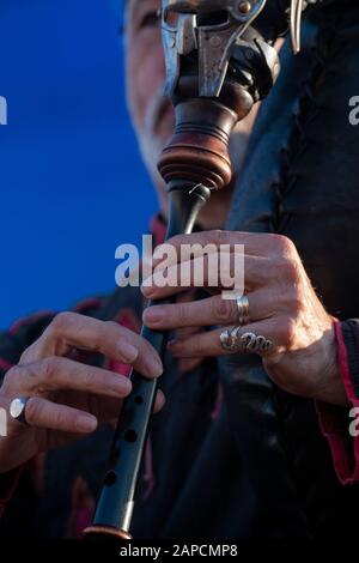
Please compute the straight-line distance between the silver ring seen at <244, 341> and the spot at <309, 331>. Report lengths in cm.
4.4 cm

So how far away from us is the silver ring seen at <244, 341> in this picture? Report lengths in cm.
75.7 cm

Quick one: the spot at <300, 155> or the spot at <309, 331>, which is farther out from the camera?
the spot at <300, 155>

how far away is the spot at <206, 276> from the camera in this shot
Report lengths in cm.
75.8 cm

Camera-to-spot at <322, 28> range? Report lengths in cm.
94.6 cm

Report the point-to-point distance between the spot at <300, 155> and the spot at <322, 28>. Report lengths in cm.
10.8 cm

